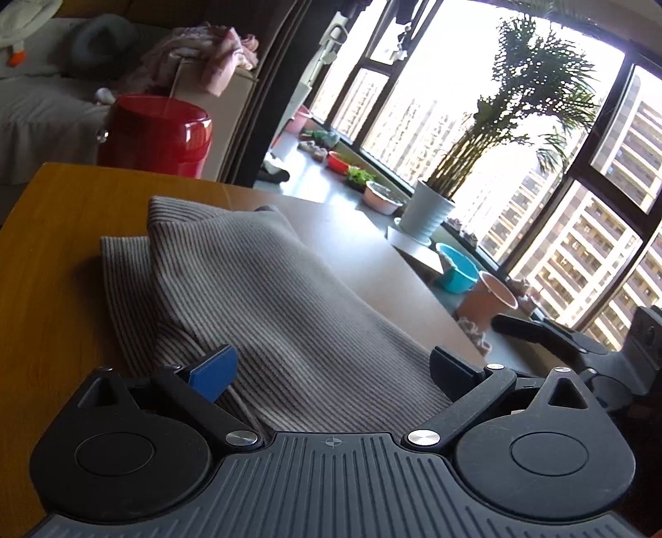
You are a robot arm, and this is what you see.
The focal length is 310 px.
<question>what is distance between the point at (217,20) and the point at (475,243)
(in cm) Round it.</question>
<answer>214 cm</answer>
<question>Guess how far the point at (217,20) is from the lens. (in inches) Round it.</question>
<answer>41 in</answer>
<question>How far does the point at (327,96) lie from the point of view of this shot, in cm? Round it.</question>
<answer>346 cm</answer>
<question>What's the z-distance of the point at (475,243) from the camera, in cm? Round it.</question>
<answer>207 cm</answer>
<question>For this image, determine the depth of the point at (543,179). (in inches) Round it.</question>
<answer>65 in</answer>
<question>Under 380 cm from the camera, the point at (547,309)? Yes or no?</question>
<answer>Yes</answer>
